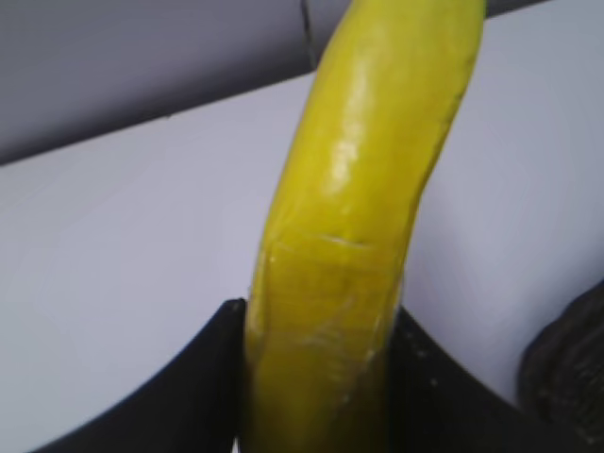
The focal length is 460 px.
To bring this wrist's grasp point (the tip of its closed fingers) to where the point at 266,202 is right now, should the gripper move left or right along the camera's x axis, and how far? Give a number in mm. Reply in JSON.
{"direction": "left", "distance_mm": 32}

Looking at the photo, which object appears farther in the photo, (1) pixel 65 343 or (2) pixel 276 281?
(1) pixel 65 343

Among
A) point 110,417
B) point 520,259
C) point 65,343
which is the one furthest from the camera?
point 65,343

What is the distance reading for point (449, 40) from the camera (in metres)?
0.085

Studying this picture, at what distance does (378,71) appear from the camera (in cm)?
8.5

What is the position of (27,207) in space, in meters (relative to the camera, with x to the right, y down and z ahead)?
(-0.235, -0.005, 0.396)

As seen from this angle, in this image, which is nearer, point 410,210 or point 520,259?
point 410,210

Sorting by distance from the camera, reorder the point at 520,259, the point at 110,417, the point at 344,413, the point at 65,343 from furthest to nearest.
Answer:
the point at 65,343
the point at 520,259
the point at 344,413
the point at 110,417

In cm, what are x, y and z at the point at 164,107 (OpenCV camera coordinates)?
(-12.5, -9.4, 41.3)

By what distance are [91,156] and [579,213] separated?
377 mm

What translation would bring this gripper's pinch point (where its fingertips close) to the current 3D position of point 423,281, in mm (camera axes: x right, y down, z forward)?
(78, 14, 194)

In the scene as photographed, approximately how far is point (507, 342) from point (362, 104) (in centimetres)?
25.8

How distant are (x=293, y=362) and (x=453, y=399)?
30 millimetres

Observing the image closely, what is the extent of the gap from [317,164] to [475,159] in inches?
10.68

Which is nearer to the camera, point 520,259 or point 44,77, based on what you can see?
point 520,259

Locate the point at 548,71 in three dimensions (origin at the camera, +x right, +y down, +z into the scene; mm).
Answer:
(176, -102, 337)

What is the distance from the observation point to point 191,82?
396mm

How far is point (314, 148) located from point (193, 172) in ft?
0.990

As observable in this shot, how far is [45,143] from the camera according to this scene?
41.9 cm

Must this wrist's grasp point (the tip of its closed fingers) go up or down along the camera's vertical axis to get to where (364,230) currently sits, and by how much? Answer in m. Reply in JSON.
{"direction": "up", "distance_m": 0.029}

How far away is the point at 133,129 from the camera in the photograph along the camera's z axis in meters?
0.399

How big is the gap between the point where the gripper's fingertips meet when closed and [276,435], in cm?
3.1

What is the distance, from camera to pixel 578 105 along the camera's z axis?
32.5 centimetres

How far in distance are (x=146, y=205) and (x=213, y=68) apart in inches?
4.97

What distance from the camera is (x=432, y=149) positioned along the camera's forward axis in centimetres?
8.9

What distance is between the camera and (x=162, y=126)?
15.51 inches

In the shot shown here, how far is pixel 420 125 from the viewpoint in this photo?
86mm
